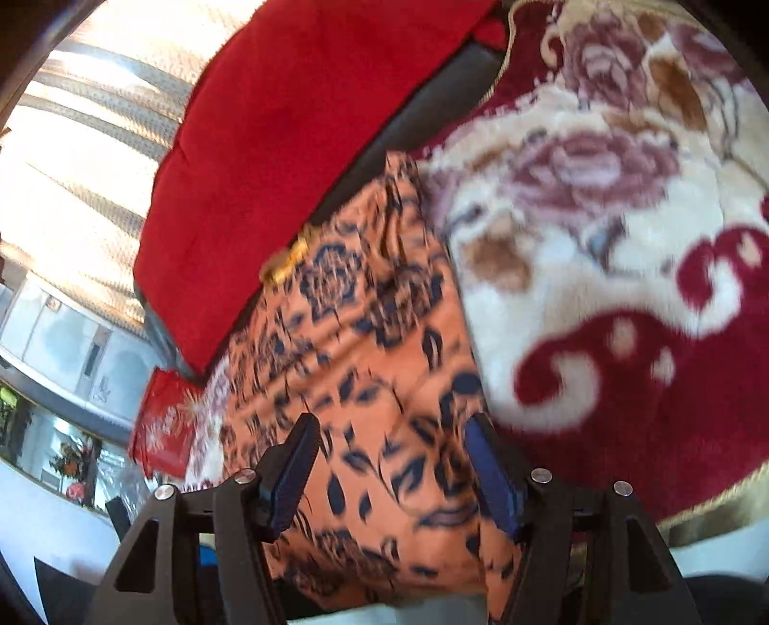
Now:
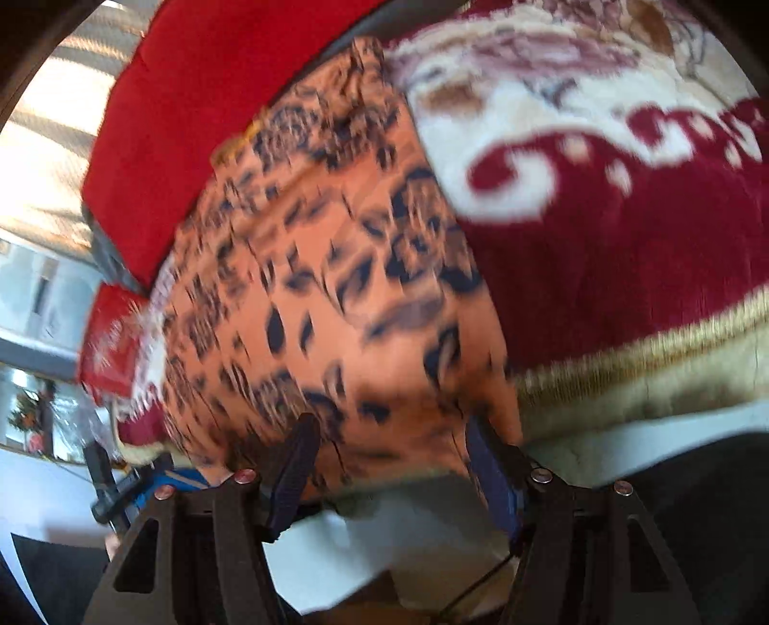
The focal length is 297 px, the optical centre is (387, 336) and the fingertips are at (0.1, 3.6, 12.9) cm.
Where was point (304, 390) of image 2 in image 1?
[363, 548]
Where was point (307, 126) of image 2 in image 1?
[351, 272]
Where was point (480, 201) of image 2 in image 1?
[524, 409]
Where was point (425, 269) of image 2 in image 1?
[463, 483]
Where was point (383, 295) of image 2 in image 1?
[432, 495]
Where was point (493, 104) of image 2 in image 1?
[539, 271]
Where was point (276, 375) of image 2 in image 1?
[338, 530]
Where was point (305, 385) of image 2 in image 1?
[364, 545]
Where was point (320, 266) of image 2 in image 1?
[376, 456]
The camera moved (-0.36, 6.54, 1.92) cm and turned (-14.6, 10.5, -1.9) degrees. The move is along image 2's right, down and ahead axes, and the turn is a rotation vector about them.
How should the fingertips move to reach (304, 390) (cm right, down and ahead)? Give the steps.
In image 1: (363, 548)
Lens distortion: too large to triangulate
Depth by eye ~ 16.8 cm
Right of the camera ~ -4.9 cm
Down from the camera ~ 3.2 cm
Offset = (right, down, depth) - fingertips = (-4.9, 3.2, 16.8) - (0.1, 3.6, 12.9) = (-5.0, -0.4, 3.9) cm
Between the fingers? no
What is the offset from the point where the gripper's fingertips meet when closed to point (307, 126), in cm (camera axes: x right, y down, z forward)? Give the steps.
In image 1: (351, 272)
Lens distortion: too large to triangulate
Depth by eye ~ 20.4 cm
Right of the camera ~ -6.9 cm
Down from the camera ~ -18.2 cm
Offset = (right, down, depth) - fingertips = (-6.9, -18.2, 20.4) - (0.1, 3.6, 12.9) = (-7.0, -21.8, 7.5) cm
Between the fingers? no
